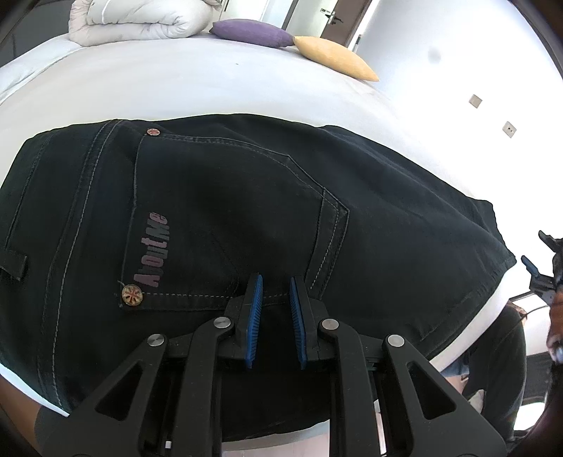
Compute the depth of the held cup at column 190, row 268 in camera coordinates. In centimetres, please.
no held cup in view
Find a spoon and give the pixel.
not found
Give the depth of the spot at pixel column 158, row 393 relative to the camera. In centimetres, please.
4.5cm
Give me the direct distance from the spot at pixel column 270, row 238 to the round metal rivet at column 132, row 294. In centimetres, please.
8.9cm
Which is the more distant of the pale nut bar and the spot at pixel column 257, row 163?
not in view
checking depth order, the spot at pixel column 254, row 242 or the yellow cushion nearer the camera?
the spot at pixel column 254, row 242
